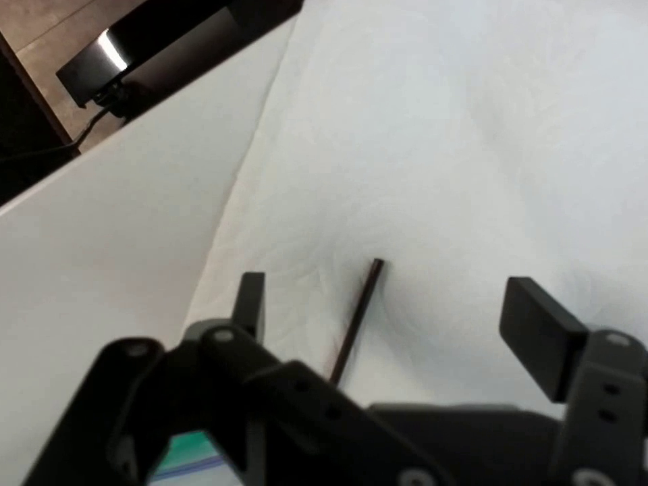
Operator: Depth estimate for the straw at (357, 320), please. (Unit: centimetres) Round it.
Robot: 19 centimetres
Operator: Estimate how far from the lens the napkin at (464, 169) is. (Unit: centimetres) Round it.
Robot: 19 centimetres
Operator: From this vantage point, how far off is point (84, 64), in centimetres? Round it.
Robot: 86 centimetres
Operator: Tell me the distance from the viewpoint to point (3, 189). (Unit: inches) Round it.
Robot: 39 inches
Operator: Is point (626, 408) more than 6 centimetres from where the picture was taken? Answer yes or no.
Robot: Yes
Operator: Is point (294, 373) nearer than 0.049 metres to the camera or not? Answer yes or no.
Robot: No
